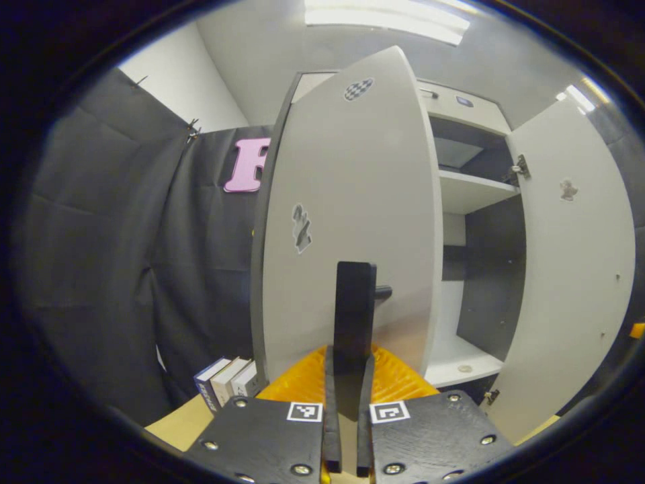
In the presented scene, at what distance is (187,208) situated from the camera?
0.848 m

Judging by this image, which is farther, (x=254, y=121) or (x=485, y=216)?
(x=254, y=121)

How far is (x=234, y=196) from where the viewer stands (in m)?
0.874

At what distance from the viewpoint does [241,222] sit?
2.810ft

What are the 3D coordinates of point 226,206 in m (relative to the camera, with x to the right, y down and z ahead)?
(-0.426, -0.178, 0.867)

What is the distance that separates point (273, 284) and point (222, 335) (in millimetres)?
758

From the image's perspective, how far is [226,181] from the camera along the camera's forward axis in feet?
2.905

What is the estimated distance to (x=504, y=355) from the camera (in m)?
0.291

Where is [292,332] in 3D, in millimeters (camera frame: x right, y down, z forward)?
(-39, 125, 239)

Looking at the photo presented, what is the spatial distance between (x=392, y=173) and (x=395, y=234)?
0.055m

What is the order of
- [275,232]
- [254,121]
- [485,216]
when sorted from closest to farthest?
[275,232] → [485,216] → [254,121]

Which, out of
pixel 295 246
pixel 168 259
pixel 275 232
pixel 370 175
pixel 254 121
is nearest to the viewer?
pixel 370 175

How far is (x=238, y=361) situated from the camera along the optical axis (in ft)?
1.690

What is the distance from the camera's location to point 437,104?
1.090 ft

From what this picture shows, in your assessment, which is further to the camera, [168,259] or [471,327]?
[168,259]

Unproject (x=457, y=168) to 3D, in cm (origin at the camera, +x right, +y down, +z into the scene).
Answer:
(46.1, -29.5, 59.5)

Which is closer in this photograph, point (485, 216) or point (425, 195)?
point (425, 195)

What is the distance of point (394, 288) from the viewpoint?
135 millimetres

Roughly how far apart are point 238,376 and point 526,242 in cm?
77.3

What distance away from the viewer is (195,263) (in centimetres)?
81.8

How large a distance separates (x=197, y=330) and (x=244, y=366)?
46.3 centimetres

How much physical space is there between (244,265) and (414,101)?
839 millimetres

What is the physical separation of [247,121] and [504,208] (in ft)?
9.499
